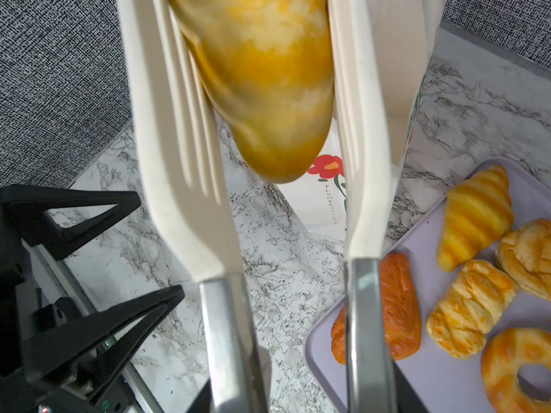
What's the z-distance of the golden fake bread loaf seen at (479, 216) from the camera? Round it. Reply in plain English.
The camera is separated from the golden fake bread loaf seen at (479, 216) by 14 in.

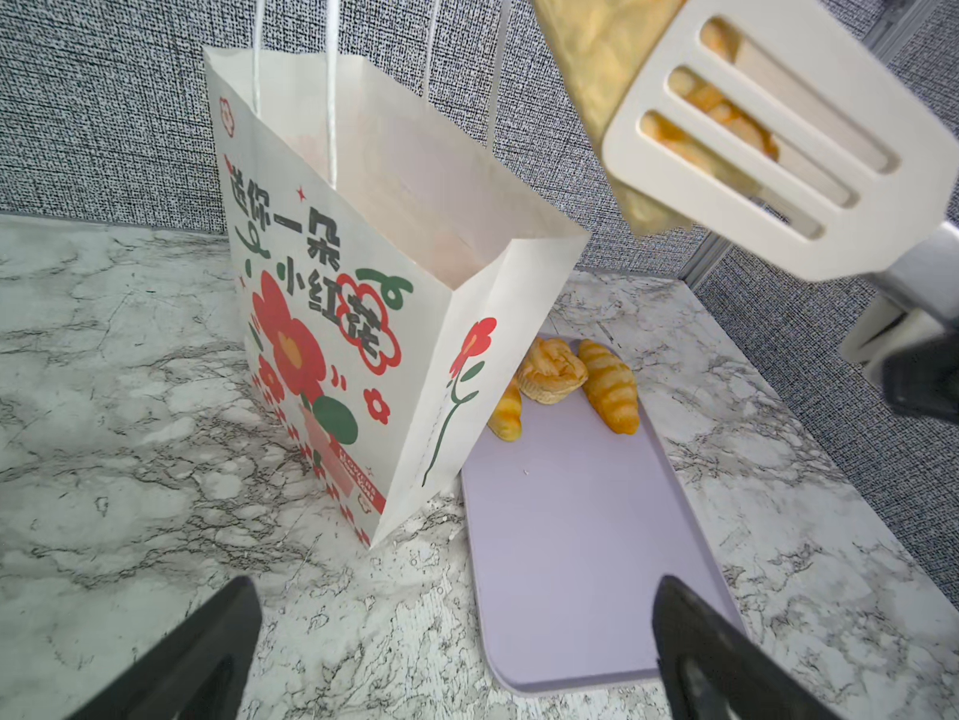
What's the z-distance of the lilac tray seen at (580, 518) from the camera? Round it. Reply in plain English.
The camera is separated from the lilac tray seen at (580, 518) by 16 in.

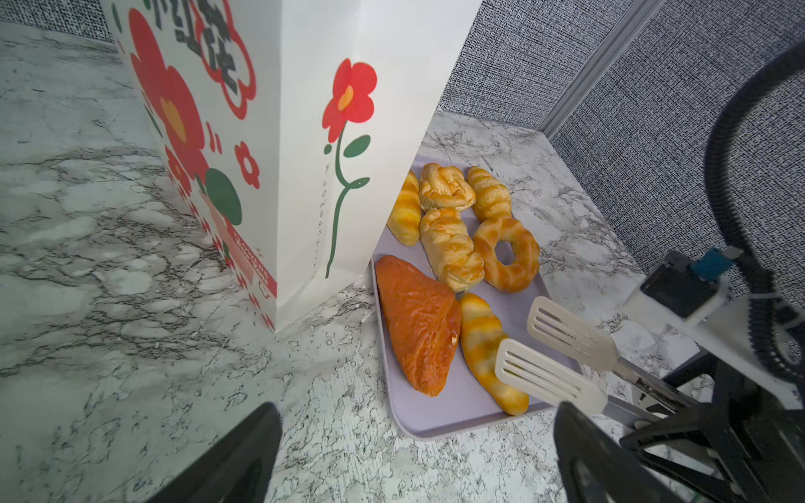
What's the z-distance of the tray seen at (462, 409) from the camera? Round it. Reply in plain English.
The camera is separated from the tray seen at (462, 409) by 12 in.

